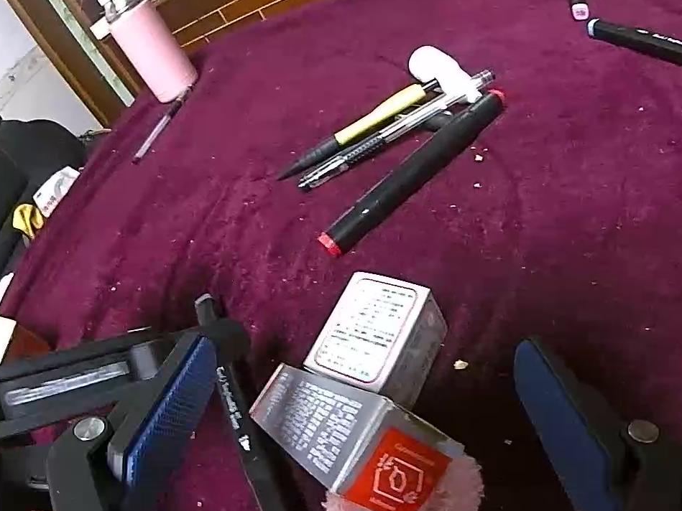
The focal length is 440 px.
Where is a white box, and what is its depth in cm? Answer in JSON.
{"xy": [378, 334], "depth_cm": 15.8}
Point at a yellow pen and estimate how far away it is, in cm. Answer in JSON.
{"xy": [363, 129], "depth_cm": 29.2}
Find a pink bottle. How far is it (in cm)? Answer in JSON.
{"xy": [151, 50], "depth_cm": 49.9}
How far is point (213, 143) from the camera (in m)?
0.401
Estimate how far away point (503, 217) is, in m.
0.213
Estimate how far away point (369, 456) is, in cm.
9.2
